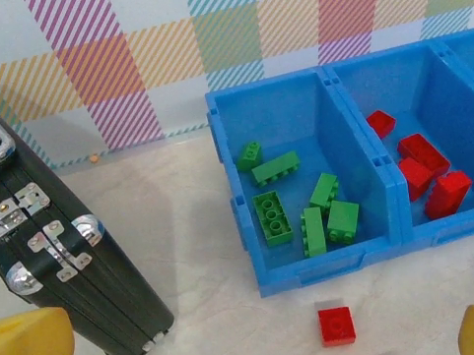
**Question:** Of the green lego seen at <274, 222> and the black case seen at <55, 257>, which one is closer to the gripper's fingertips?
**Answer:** black case

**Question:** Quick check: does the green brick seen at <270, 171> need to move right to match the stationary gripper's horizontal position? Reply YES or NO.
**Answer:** NO

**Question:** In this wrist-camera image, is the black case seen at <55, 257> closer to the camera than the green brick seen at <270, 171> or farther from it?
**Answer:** closer

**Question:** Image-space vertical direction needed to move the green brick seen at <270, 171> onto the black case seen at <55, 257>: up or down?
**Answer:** down

